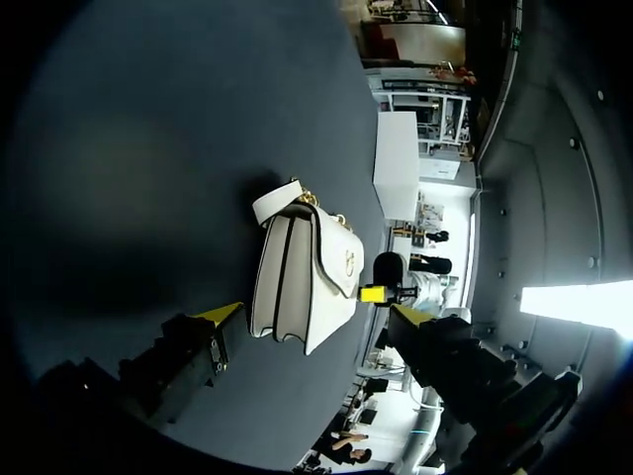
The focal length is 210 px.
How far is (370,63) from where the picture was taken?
2.92m

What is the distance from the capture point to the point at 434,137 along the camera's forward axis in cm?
334.3

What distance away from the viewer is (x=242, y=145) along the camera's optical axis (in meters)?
0.16

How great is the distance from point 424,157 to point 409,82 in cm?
197.0

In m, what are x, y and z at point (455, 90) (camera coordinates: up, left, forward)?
(2.178, -2.087, 2.032)

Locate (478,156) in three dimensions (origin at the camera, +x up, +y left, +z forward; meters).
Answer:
(1.983, -4.065, 3.804)

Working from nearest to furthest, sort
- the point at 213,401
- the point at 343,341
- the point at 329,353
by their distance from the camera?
the point at 213,401, the point at 329,353, the point at 343,341

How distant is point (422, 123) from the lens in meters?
3.12

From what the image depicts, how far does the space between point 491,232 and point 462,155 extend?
6.318 feet

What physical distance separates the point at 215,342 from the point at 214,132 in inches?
5.57

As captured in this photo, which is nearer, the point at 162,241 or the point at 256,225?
the point at 162,241

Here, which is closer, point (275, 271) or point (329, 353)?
point (275, 271)

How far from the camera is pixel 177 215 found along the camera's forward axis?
117mm

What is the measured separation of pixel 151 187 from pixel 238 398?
22.9cm

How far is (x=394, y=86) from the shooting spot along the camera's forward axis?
2518 millimetres

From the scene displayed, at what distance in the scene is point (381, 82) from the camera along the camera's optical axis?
2666 millimetres

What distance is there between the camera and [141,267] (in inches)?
3.73
